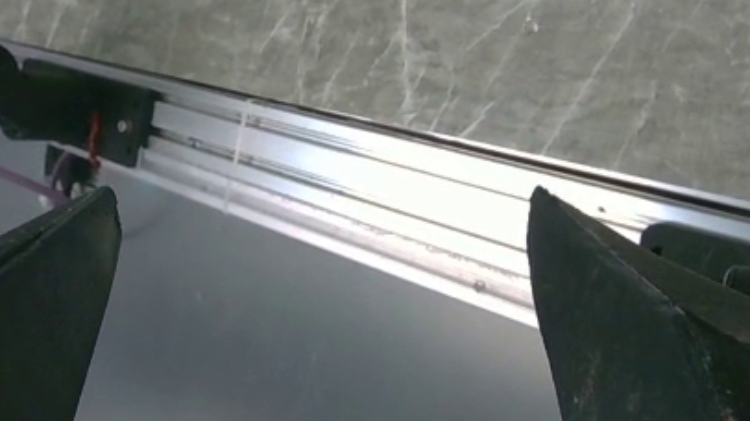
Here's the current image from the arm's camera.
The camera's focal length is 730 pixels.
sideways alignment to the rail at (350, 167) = Right by 0.7 centimetres.
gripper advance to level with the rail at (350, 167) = 21.1 centimetres.
